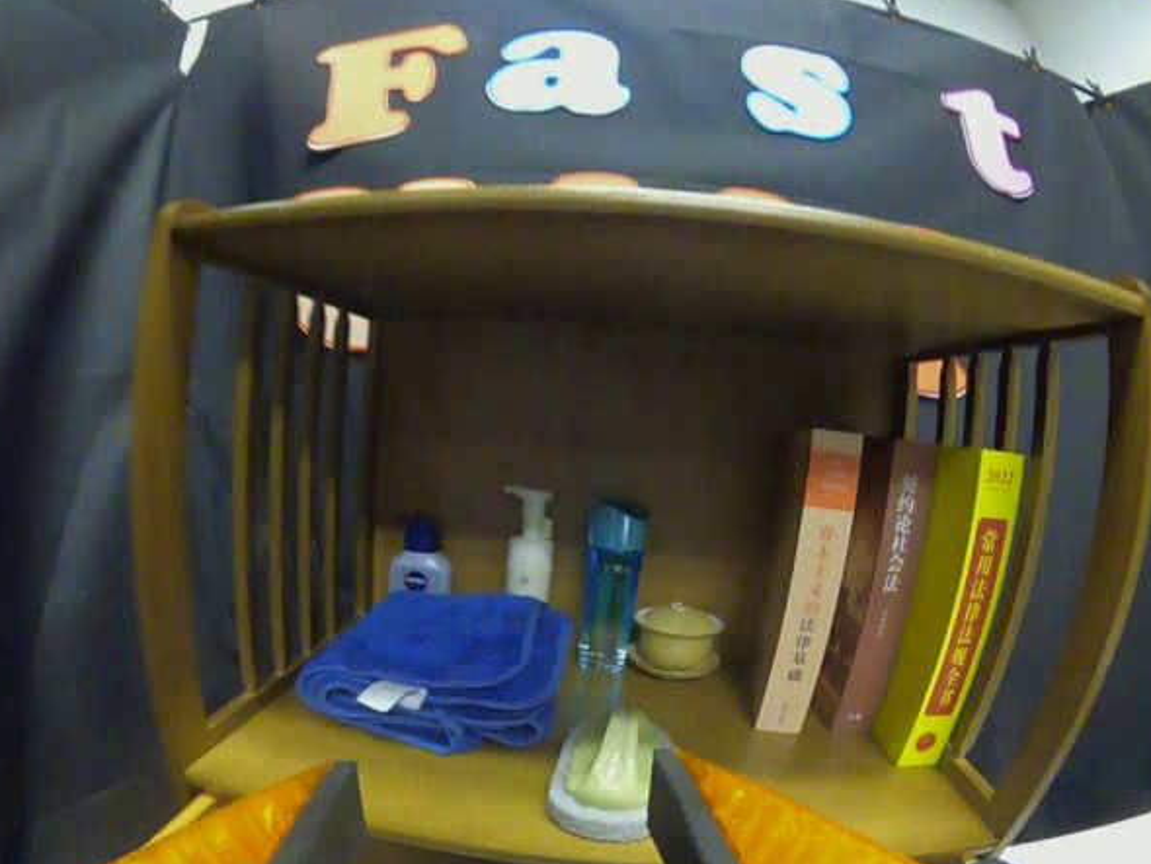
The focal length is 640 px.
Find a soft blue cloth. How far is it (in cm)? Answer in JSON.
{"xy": [459, 646], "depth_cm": 52.7}
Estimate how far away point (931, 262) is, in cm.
29.7
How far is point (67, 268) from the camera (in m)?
0.909
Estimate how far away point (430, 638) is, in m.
0.537
